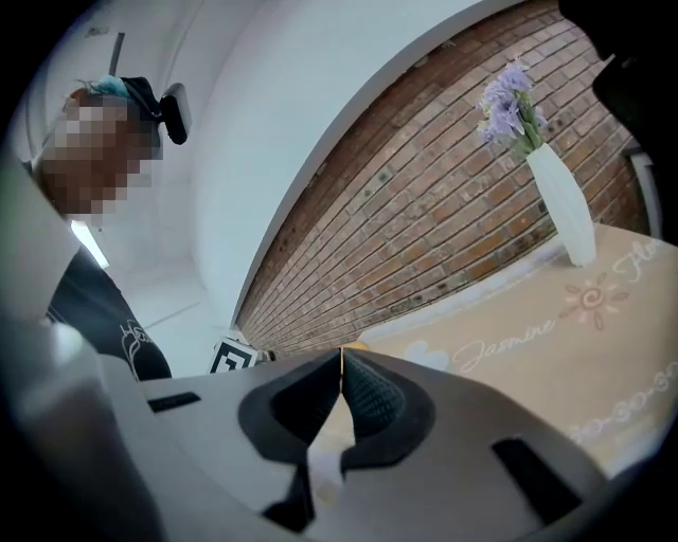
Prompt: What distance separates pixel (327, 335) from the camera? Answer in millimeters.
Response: 1044 mm, roughly.

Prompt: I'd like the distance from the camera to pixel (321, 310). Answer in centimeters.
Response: Maybe 98.9 cm.

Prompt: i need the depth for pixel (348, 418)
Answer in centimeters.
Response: Somewhere near 24.8 cm.

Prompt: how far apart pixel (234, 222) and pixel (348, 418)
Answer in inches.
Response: I get 49.0 in.

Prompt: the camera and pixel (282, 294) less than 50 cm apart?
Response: nope

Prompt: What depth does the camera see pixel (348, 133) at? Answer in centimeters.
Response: 54.1 cm, roughly.

